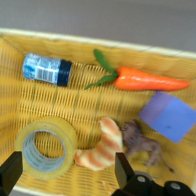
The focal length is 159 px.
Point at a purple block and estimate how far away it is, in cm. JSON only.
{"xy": [169, 116], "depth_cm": 25.7}
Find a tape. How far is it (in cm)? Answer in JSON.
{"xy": [47, 147], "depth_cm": 34.3}
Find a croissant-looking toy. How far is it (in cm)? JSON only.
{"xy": [101, 146], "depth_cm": 30.9}
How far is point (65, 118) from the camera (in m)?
0.33
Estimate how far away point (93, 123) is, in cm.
32.7
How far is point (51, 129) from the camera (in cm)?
27.6
